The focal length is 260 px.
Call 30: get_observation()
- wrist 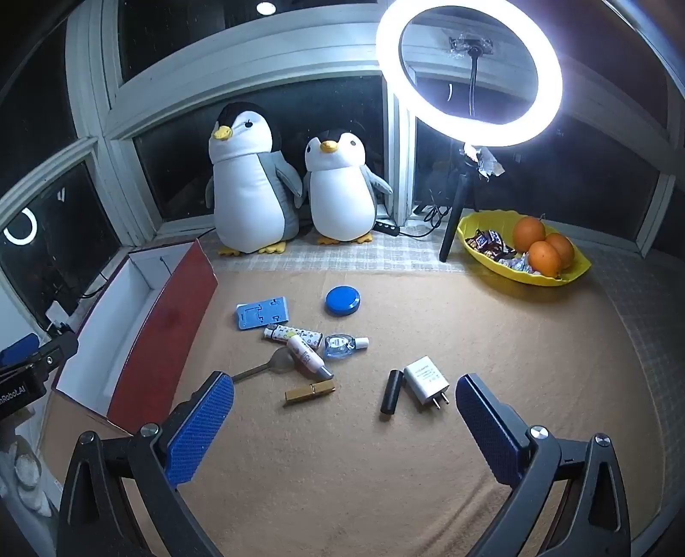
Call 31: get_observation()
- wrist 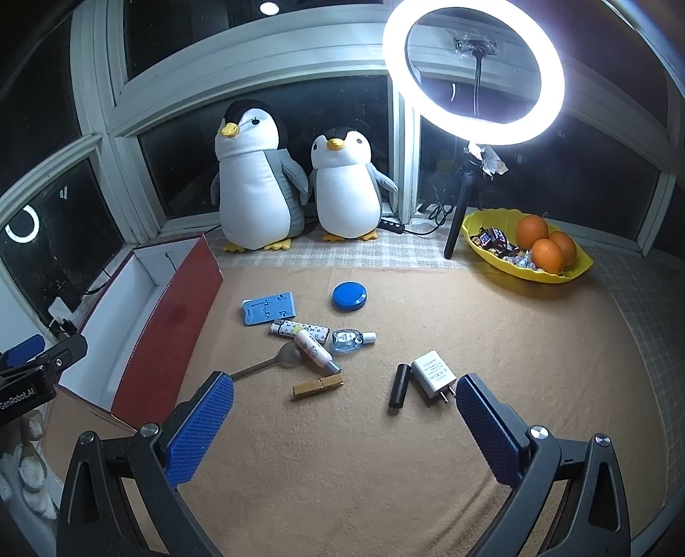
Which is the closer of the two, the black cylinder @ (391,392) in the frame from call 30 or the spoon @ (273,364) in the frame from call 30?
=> The black cylinder
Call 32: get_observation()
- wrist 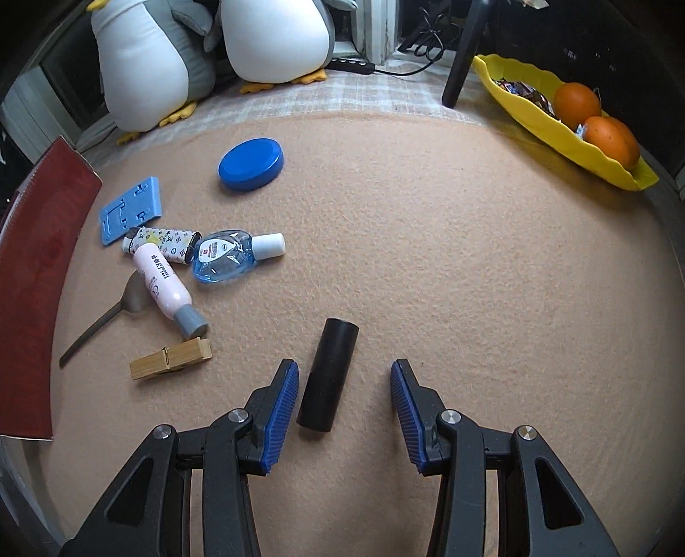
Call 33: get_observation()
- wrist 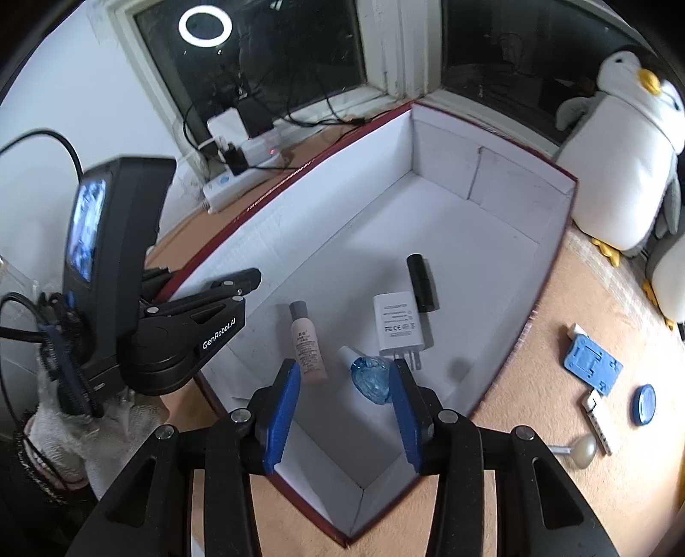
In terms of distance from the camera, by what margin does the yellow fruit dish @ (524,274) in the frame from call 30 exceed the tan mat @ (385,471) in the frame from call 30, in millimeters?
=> 112 mm
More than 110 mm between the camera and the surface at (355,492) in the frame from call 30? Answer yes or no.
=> Yes
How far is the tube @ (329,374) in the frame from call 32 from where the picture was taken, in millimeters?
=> 113 mm
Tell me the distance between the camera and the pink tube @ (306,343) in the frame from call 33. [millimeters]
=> 210 mm
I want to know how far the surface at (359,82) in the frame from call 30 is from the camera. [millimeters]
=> 372 mm
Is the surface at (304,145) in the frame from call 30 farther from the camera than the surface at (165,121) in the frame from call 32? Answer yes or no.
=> Yes
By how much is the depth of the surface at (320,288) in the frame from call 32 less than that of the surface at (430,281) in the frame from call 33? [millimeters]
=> 93 mm
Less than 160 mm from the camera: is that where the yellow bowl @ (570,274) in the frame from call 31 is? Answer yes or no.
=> No
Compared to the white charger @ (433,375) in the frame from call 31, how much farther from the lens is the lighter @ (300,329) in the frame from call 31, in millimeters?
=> 76 mm
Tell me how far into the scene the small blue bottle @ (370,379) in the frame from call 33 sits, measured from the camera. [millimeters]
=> 191 mm
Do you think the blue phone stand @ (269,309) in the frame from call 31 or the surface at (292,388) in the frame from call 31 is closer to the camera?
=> The surface at (292,388) in the frame from call 31
